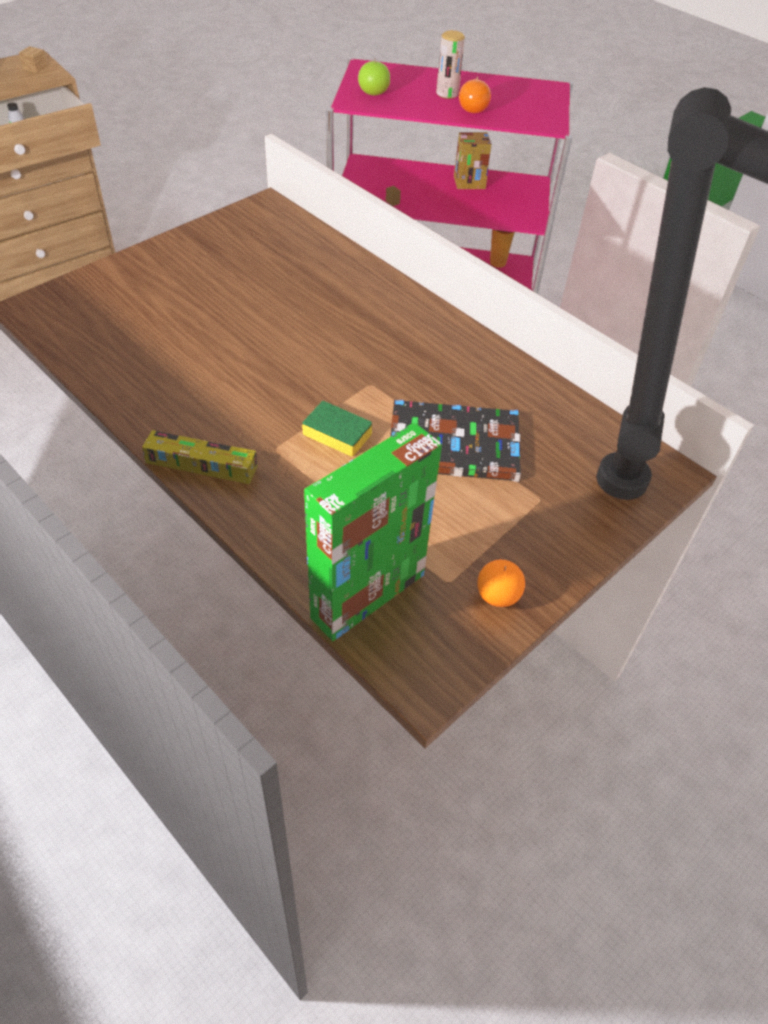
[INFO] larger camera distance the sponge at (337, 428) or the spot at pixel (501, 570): sponge at (337, 428)
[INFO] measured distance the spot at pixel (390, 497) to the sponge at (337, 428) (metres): 0.4
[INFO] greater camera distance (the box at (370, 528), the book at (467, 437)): book
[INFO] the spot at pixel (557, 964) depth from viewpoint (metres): 1.7
